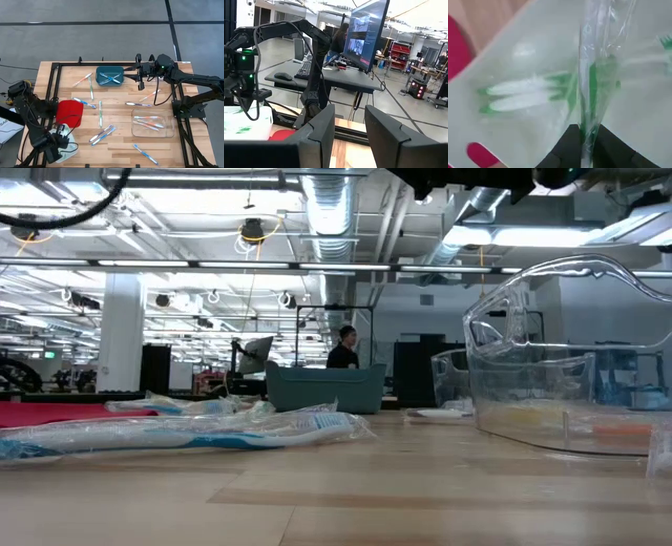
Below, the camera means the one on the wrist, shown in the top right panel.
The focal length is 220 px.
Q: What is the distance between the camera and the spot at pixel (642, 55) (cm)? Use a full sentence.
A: The spot at pixel (642, 55) has a depth from the camera of 17.9 cm.
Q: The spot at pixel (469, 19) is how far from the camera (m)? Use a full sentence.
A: In camera coordinates, the spot at pixel (469, 19) has a depth of 0.193 m.
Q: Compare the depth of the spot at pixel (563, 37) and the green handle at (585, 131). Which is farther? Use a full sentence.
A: Between the spot at pixel (563, 37) and the green handle at (585, 131), the greater distance from the camera belongs to the spot at pixel (563, 37).
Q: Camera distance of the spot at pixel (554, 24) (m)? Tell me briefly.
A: The depth of the spot at pixel (554, 24) is 0.184 m.
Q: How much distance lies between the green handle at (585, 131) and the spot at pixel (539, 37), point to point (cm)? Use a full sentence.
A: The distance separating the green handle at (585, 131) and the spot at pixel (539, 37) is roughly 11.5 cm.
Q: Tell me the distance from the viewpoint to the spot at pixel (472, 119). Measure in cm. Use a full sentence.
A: From the lens, the spot at pixel (472, 119) is about 21.6 cm away.
